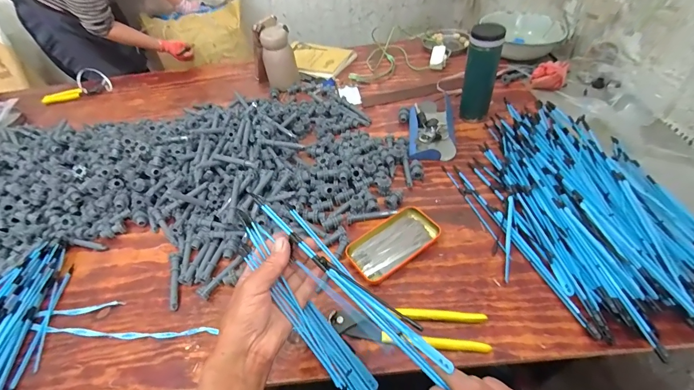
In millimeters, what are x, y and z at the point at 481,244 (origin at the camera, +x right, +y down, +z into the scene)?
(211, 78, 542)

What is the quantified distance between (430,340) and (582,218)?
11.53 inches

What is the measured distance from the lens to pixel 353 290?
1.137 ft

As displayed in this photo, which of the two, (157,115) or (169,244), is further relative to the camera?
(157,115)

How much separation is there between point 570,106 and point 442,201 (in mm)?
340

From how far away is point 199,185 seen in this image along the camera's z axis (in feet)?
2.115

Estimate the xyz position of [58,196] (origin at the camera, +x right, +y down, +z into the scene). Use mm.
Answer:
(-553, 2, 659)

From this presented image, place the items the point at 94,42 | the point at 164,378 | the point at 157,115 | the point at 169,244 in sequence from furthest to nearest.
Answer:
the point at 94,42 → the point at 157,115 → the point at 169,244 → the point at 164,378

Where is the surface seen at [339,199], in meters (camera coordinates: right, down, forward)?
(-0.014, 0.008, 0.623)

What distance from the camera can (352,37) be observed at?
204.3 centimetres

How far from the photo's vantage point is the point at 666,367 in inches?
32.35

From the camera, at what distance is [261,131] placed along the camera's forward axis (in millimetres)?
729

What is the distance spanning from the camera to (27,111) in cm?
103.4

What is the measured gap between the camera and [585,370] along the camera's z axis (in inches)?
38.63

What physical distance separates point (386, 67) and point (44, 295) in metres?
0.896

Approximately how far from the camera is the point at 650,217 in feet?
1.596

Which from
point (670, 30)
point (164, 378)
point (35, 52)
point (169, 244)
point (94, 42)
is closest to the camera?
point (164, 378)

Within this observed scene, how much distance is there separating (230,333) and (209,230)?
1.014 ft

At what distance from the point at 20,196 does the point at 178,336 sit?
1.519 ft

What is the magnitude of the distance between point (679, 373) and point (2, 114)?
1912 mm

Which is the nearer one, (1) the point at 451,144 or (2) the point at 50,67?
(1) the point at 451,144

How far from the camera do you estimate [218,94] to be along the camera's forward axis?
102.4 centimetres
